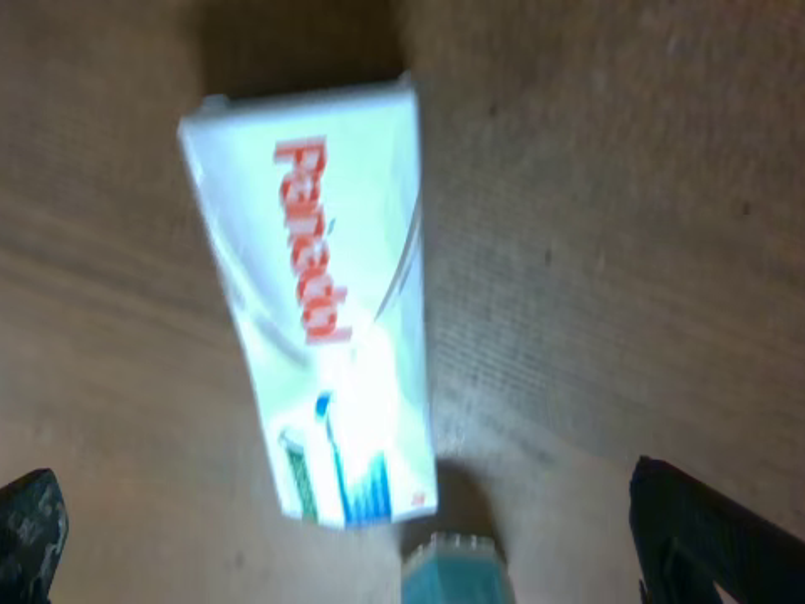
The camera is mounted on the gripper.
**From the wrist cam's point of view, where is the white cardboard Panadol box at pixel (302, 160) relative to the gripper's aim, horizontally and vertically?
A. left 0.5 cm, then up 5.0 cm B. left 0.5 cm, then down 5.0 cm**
A. left 0.5 cm, then up 5.0 cm

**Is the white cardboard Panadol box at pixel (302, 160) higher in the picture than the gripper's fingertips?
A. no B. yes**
B. yes

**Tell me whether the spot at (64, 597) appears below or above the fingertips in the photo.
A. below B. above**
A. below

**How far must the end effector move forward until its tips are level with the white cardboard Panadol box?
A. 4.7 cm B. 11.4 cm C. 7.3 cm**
A. 4.7 cm

